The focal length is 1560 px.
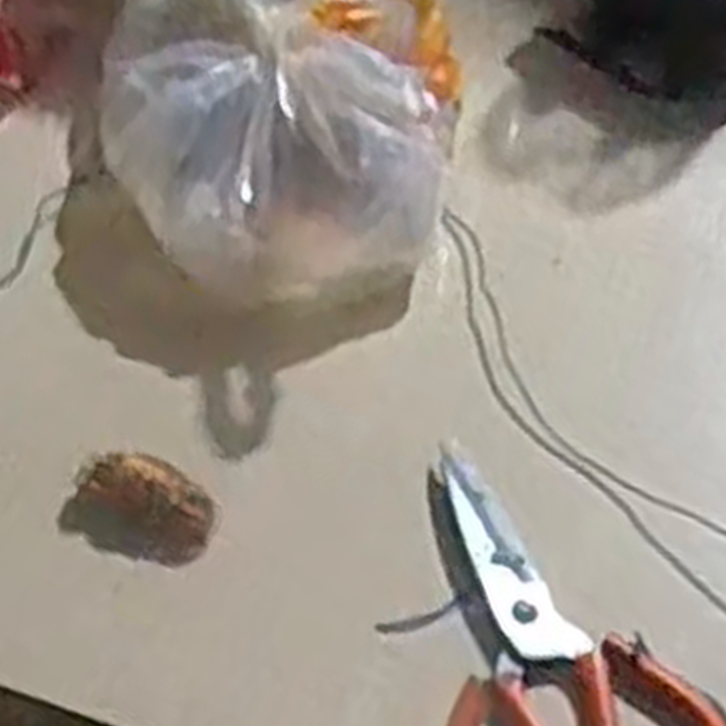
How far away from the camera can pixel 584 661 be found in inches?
22.42

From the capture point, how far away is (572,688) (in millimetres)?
564

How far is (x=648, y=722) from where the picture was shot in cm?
55.6

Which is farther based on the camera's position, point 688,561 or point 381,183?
point 381,183

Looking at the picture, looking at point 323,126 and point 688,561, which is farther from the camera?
point 323,126

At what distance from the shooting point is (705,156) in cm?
73.8

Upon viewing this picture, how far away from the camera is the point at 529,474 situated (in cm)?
62.7

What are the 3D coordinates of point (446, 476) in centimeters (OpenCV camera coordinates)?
(3.3, 4.5, 62.1)

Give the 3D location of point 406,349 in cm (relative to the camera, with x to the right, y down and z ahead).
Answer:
(1.9, -0.6, 67.2)

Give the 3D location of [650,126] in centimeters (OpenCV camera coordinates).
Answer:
(13.8, -11.3, 75.3)

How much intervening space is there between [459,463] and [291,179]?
14.3 cm

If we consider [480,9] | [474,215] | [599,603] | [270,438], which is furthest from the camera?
[480,9]

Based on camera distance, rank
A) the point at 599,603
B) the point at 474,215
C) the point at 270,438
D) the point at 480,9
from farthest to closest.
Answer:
1. the point at 480,9
2. the point at 474,215
3. the point at 270,438
4. the point at 599,603

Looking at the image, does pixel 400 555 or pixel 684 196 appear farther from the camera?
pixel 684 196

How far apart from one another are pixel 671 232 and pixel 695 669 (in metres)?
0.220

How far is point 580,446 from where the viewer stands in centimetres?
63.7

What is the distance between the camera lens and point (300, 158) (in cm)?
66.7

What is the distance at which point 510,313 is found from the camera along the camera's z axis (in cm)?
68.1

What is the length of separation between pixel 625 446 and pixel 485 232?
5.12 inches

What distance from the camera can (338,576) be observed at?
61.4 cm

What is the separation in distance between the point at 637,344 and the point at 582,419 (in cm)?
4.6

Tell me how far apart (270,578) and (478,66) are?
30.1 centimetres

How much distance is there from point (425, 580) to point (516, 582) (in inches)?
1.53
